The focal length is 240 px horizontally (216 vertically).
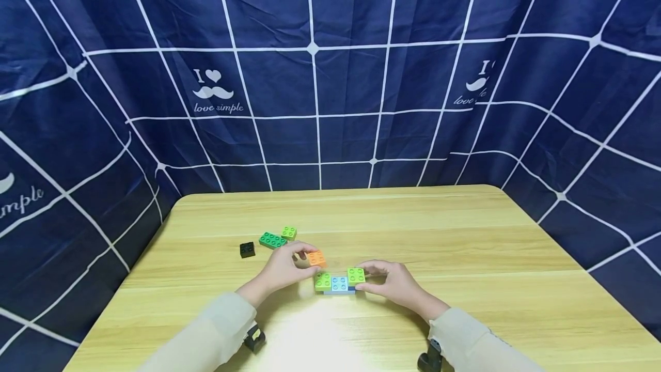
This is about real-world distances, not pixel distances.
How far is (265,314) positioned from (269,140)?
1.446 ft

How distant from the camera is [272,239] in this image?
58.5 cm

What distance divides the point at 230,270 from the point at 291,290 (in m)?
0.151

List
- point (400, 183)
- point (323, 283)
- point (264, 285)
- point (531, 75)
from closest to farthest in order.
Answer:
1. point (264, 285)
2. point (323, 283)
3. point (531, 75)
4. point (400, 183)

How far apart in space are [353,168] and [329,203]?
0.448 feet

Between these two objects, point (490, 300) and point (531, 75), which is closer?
point (490, 300)

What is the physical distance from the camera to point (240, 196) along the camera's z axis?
74.6cm

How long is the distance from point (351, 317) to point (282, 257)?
0.184 metres

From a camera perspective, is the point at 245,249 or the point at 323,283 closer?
the point at 323,283

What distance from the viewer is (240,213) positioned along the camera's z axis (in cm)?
66.0

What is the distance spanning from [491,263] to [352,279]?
0.341 meters

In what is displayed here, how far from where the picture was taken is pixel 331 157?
67.2 cm

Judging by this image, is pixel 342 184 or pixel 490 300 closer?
pixel 490 300

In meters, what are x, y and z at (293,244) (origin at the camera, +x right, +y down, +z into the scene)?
(-0.056, 0.127, 0.467)

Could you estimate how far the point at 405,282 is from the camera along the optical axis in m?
0.425

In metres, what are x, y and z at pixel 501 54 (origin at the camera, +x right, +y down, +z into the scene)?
(0.382, -0.313, 0.515)

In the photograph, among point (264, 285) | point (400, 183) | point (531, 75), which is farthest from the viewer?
point (400, 183)

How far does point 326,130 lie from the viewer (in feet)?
2.010

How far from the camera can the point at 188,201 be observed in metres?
0.728

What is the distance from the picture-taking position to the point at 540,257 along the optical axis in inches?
22.31

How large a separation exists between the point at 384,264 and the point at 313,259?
13.4cm

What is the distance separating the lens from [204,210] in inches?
26.76

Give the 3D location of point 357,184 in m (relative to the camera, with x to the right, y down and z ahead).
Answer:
(0.108, -0.004, 0.755)
